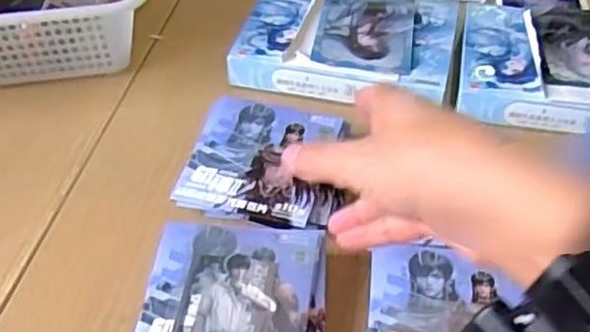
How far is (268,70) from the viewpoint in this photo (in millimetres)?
771

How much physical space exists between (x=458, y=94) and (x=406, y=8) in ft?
0.521

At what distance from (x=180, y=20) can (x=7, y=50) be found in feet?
0.730

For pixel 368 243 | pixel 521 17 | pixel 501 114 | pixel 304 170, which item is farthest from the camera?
pixel 521 17

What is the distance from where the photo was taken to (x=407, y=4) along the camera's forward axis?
2.821ft

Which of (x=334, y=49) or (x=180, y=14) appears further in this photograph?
(x=180, y=14)

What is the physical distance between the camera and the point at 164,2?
933 millimetres

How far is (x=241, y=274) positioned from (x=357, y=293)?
0.331 feet

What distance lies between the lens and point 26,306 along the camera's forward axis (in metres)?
0.581

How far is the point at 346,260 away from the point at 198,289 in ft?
0.444

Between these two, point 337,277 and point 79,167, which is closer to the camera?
point 337,277

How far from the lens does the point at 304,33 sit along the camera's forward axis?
790 mm

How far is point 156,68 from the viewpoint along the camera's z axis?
825mm

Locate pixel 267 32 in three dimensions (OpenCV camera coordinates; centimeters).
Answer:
(-3.0, -15.2, 80.7)

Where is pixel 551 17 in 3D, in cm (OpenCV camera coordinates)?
(31.1, -17.9, 83.6)

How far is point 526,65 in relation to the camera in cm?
76.5

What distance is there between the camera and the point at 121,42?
768 millimetres

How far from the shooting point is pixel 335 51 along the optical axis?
76.3 centimetres

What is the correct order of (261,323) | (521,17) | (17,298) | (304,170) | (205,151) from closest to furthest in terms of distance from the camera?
(304,170), (261,323), (17,298), (205,151), (521,17)

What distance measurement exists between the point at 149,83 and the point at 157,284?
1.038 feet

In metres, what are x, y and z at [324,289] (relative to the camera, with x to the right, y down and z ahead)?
(0.024, 0.100, 0.550)

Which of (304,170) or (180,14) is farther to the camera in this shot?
(180,14)

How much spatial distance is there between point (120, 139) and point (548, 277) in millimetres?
538
